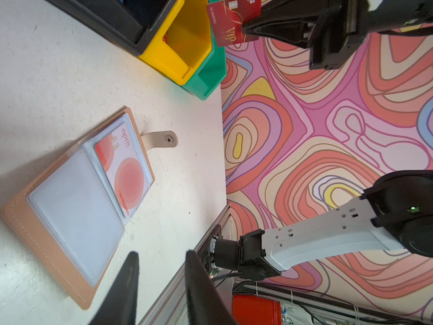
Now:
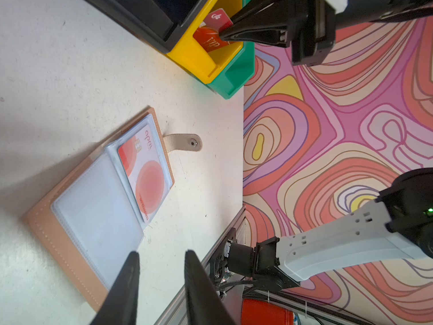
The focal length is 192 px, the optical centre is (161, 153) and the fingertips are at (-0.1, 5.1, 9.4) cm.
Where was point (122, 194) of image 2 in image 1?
[101, 190]
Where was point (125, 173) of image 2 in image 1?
[103, 170]
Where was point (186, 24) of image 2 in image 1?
[155, 28]
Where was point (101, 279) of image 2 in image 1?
[81, 272]
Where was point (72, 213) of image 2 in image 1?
[49, 206]
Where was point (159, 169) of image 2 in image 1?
[138, 166]
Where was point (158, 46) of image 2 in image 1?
[130, 49]
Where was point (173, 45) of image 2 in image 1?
[145, 48]
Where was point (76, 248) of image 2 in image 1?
[55, 240]
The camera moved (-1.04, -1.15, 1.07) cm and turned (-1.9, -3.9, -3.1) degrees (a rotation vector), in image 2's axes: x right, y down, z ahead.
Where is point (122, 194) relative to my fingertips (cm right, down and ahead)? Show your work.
Same point in image 1: (101, 190)
Lens distortion: small
Corrected for the turn = (101, 190) rotated by (1.9, 3.9, 3.1) degrees = (114, 180)
Shift in y = 180 - 194 = -14 px
Pixels from centre = 180 - 153 = 27 px
Depth = (focal length × move down - pixels from centre × move ahead) / shift = (192 × (-1.15) - 27 × 1.07) / (-14) = (-220.8 - 28.89) / (-14) = -249.69 / (-14) = 17.8 cm
Right of the camera ≈ -3.6 cm
Down from the camera ≈ 3.6 cm
Offset = (right, down, depth) - fingertips = (-3.6, 3.6, 17.8) - (-0.1, 5.1, 9.4) = (-3.5, -1.5, 8.4) cm
Between the fingers? no
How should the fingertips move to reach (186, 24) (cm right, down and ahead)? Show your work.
Same point in image 1: (155, 28)
Lens distortion: small, but non-square pixels can throw off triangulation
Depth by eye ≈ 18.0 cm
Right of the camera ≈ 2.3 cm
Down from the camera ≈ -11.4 cm
Offset = (right, down, depth) - fingertips = (2.3, -11.4, 18.0) - (-0.1, 5.1, 9.4) = (2.4, -16.5, 8.6) cm
Between the fingers? no
